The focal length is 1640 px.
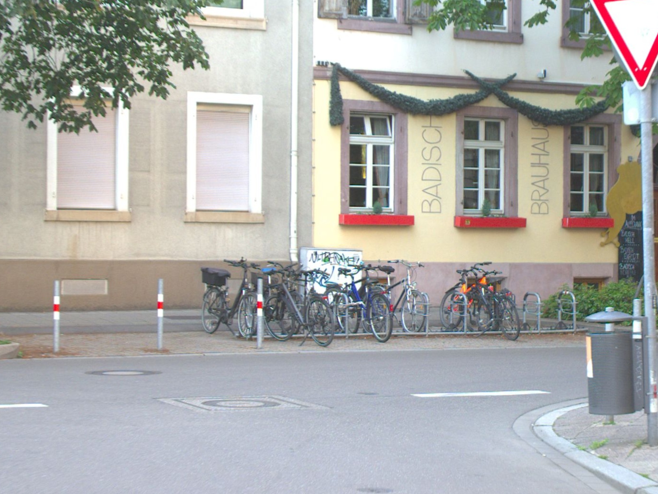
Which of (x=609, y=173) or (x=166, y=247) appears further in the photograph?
(x=609, y=173)

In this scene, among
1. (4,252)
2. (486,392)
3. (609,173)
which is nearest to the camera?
(486,392)

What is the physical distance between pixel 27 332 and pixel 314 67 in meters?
7.86

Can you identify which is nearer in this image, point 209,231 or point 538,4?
point 209,231

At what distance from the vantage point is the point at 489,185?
3828 cm

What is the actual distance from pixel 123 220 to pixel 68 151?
1506mm

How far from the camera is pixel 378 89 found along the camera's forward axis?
30301 millimetres

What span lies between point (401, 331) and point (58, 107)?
715cm

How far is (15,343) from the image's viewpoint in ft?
68.7

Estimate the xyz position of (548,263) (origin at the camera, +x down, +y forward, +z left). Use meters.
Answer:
(0.32, 32.06, -4.30)

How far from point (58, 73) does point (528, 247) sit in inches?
456

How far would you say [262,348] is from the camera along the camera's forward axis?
2295 centimetres

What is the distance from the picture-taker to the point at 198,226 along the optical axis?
1136 inches

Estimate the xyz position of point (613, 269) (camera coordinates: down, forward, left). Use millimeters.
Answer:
(439, 32659, -5687)

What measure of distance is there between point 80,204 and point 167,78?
18.1 feet

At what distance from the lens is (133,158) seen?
1116 inches

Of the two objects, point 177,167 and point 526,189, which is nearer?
point 177,167

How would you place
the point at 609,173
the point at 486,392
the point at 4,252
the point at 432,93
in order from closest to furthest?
1. the point at 486,392
2. the point at 4,252
3. the point at 432,93
4. the point at 609,173

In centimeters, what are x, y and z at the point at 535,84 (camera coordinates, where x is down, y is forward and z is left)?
(-314, 3182, -401)

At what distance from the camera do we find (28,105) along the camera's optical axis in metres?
23.9

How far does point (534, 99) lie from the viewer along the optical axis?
104 ft

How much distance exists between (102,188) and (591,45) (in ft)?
34.5

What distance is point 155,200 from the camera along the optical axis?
2851cm
